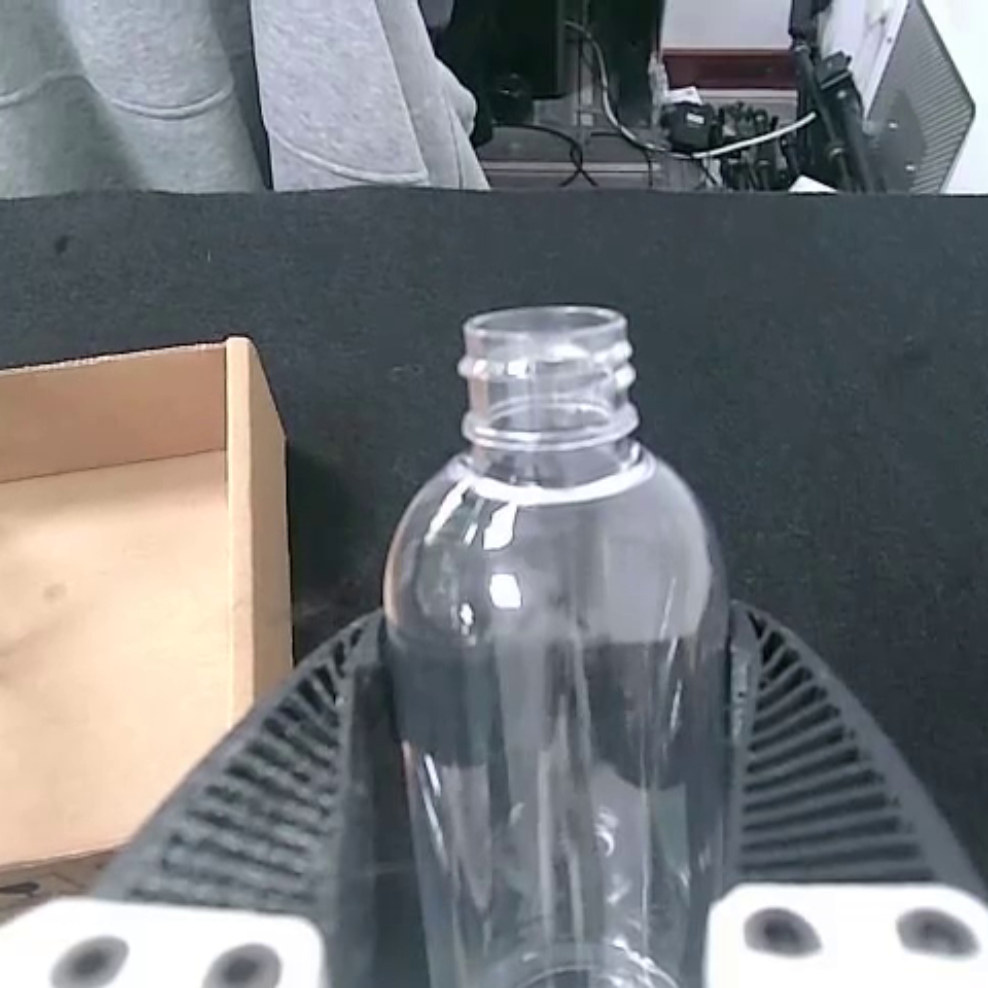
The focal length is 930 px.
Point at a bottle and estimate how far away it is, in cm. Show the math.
Position in the image: (554, 587)
Opposite edges: (389, 653), (722, 644)
Span in the image = √((722 − 389)² + (653 − 644)²) = 333 px
True span ≈ 4.8 cm
Depth = focal length × true span / span in the image = 930 × 4.8 / 333 = 13.4 cm
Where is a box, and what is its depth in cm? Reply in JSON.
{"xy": [124, 478], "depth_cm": 33.4}
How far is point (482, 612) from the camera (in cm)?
12.6
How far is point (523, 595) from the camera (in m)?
0.124
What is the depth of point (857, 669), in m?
0.284
